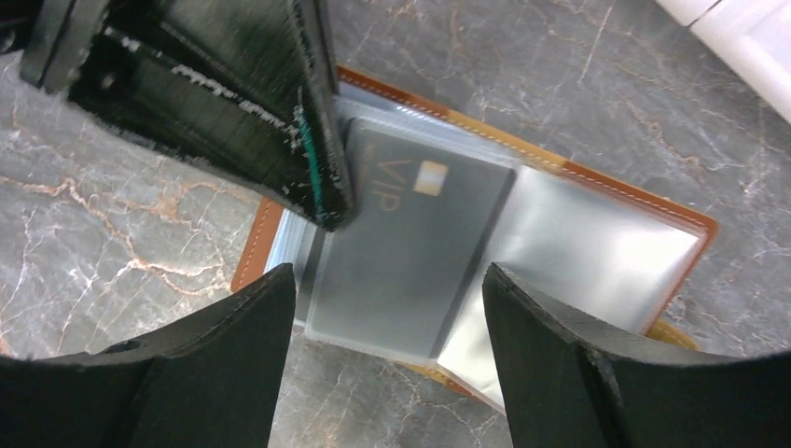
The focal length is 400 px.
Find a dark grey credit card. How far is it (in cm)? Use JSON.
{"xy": [394, 263], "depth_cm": 14.7}
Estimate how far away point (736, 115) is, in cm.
19.0
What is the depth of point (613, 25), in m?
0.195
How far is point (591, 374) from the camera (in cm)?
6.8
